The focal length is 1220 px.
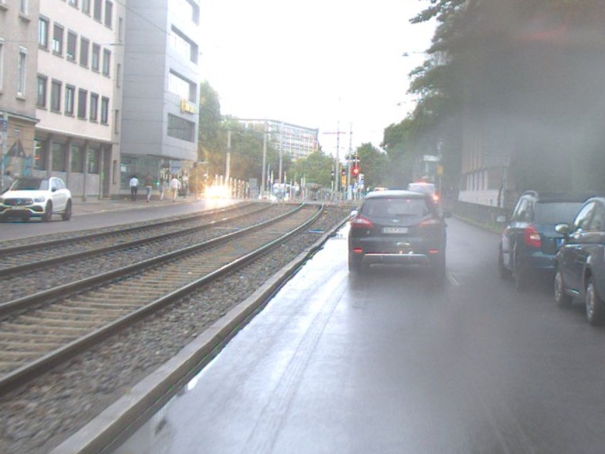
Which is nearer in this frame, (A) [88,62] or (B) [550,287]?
(B) [550,287]

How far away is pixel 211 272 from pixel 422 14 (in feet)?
51.1

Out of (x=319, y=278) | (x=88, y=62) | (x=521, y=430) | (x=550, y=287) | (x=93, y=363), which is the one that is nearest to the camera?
(x=521, y=430)

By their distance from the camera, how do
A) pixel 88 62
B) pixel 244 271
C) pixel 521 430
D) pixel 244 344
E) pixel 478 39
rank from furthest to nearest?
1. pixel 88 62
2. pixel 478 39
3. pixel 244 271
4. pixel 244 344
5. pixel 521 430

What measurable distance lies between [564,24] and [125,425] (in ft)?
77.0

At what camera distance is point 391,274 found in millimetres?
21381

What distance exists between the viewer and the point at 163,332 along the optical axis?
41.8 feet

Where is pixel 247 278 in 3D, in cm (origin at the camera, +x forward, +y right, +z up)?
(1924, -85, -77)

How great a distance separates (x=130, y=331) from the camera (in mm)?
12786

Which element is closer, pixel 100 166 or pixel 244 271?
pixel 244 271

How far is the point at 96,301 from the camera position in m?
16.5

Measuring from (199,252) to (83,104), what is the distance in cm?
5065

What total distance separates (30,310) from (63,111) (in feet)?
189

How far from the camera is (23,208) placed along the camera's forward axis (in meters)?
45.7

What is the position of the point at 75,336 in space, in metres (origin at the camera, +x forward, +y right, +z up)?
(12.71, -2.30, -1.05)

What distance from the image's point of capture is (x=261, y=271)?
71.0 ft

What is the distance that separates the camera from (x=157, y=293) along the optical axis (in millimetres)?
17479

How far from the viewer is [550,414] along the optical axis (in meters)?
8.33

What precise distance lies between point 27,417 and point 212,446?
1.49 metres

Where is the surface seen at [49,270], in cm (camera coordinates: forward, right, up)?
(2055, -414, -68)

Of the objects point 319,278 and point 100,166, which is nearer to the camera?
point 319,278

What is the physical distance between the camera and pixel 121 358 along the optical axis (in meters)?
10.9

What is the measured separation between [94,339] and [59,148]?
205 ft
